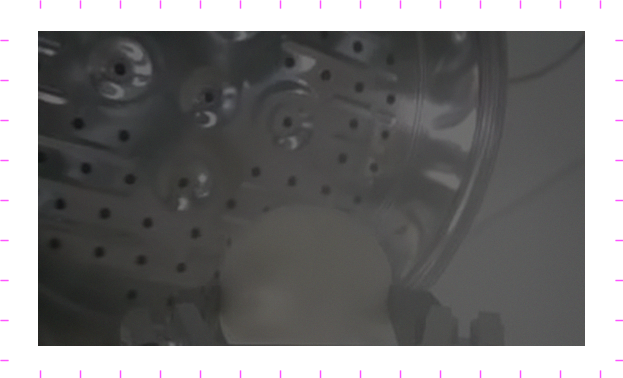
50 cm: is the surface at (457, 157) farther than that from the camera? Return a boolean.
False
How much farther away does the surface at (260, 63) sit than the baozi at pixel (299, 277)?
That's about 8.2 cm.
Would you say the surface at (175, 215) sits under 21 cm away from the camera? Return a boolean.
False
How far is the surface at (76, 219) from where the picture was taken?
The camera is 28.7 cm from the surface at (76, 219).
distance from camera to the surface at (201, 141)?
The camera is 30.2 cm from the surface at (201, 141).
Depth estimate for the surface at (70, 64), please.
Close to 26.5 cm.
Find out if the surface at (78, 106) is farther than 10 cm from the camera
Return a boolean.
True
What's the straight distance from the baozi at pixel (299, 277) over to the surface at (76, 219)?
My estimate is 14.5 cm.
